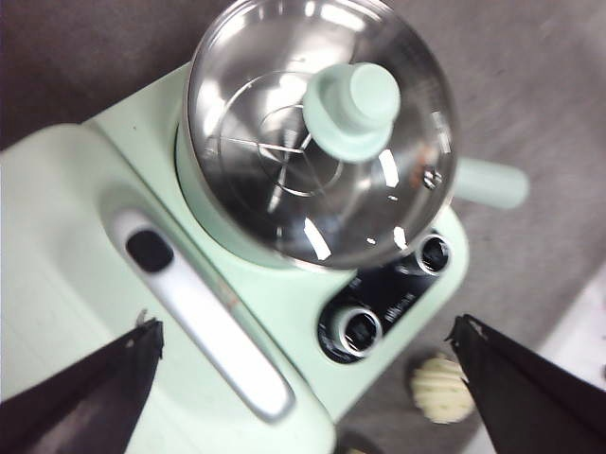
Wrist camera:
1. Left or right in the image: which way should the knob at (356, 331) be moved to line up with the gripper? Format: JSON
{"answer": "left"}
2. To get the pot at (316, 136) onto the knob, is the required image direction down or up? Format: JSON
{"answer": "down"}
3. Would the gripper fingertips undershoot the pot at (316, 136) given a forward move of 8 cm? Format: JSON
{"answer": true}
